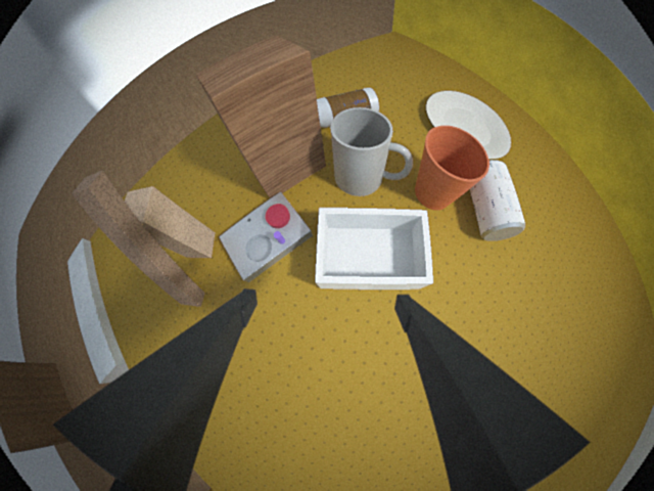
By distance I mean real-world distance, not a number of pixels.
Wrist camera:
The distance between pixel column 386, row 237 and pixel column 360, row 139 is 15.3 cm.
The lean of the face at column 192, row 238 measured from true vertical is 0 degrees.
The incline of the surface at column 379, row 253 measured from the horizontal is 0 degrees.
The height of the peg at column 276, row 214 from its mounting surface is 1.0 cm.
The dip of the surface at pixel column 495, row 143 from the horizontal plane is 22 degrees.
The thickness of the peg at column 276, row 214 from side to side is 3.5 cm.
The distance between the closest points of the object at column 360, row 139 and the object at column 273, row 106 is 1.8 cm.
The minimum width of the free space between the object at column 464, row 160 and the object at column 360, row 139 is 1.2 cm.
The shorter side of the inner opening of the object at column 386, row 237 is 7.7 cm.
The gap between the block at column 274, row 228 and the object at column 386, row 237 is 1.5 cm.
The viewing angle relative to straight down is 17 degrees.
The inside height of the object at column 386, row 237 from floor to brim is 5.0 cm.
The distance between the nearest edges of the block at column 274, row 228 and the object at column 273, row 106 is 0.9 cm.
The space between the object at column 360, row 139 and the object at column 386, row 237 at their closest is 4.9 cm.
